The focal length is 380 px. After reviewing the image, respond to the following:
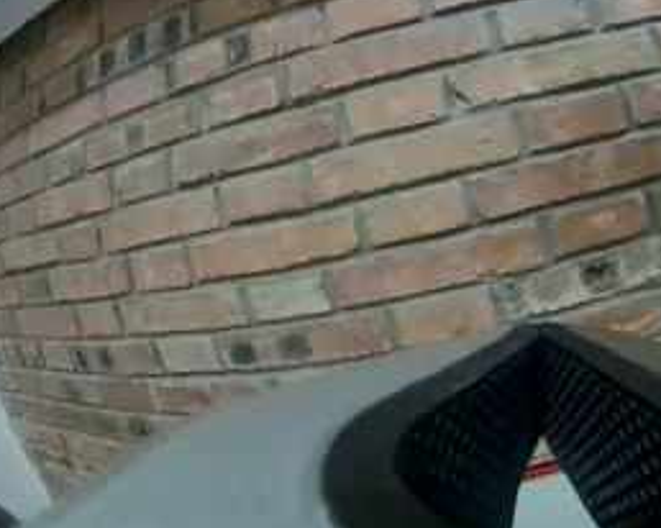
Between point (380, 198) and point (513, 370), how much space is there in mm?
345

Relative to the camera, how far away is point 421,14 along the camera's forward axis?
35.4 cm

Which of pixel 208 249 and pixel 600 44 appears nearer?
pixel 600 44

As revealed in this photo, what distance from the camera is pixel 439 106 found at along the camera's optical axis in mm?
370

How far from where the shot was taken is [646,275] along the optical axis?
32.6 centimetres

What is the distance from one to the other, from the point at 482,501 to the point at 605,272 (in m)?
0.35

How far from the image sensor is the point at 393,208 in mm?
418

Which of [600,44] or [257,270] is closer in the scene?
[600,44]

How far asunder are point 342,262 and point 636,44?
0.41 metres

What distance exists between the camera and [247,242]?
50.2 cm

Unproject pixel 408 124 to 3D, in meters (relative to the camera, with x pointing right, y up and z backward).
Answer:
(0.074, 0.144, -0.388)

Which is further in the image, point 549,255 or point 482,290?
point 482,290

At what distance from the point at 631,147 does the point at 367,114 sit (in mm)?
290

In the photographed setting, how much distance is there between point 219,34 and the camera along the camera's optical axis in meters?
0.46

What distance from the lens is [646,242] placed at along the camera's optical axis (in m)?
0.32

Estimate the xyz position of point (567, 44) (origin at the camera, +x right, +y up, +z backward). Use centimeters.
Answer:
(22.7, 22.1, -29.9)

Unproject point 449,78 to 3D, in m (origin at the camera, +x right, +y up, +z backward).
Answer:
(0.111, 0.190, -0.359)

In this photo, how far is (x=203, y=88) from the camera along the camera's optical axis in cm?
48.6

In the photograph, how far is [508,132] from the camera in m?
0.35

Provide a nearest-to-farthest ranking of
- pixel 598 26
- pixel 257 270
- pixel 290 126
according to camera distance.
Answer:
pixel 598 26 → pixel 290 126 → pixel 257 270

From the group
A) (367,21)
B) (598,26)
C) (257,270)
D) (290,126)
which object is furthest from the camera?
(257,270)

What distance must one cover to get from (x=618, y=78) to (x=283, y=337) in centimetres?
49.1

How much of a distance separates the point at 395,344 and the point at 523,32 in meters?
0.38
